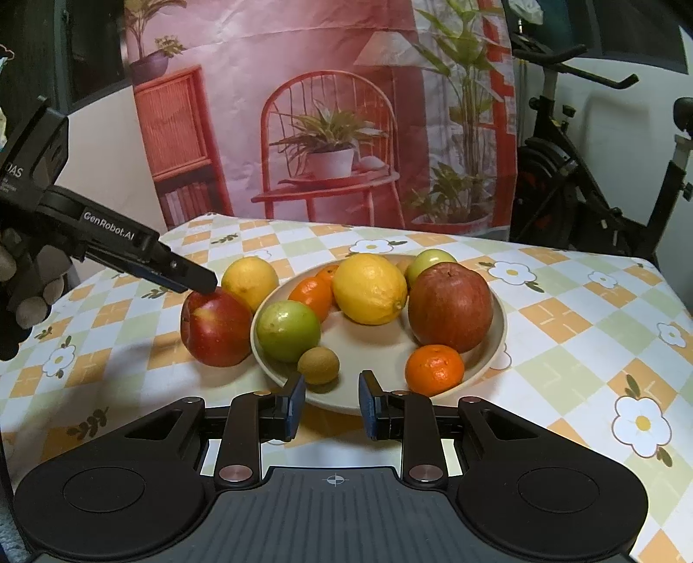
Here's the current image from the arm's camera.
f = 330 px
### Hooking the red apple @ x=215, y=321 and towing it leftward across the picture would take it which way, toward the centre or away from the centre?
Away from the centre

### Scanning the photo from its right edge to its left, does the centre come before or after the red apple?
Before

